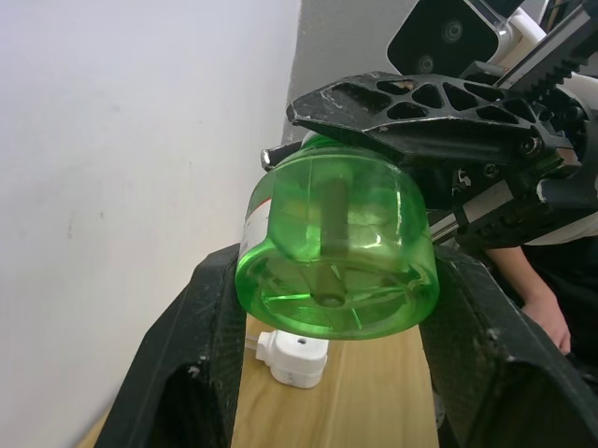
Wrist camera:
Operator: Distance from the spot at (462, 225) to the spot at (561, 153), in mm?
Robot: 35 millimeters.
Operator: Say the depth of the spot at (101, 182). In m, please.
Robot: 0.269 meters.
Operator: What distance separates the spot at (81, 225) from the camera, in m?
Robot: 0.258 meters.
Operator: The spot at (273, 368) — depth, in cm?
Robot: 35.4 centimeters.
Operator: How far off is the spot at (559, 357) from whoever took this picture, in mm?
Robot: 59 millimeters.
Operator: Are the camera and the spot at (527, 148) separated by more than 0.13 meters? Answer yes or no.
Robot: No.
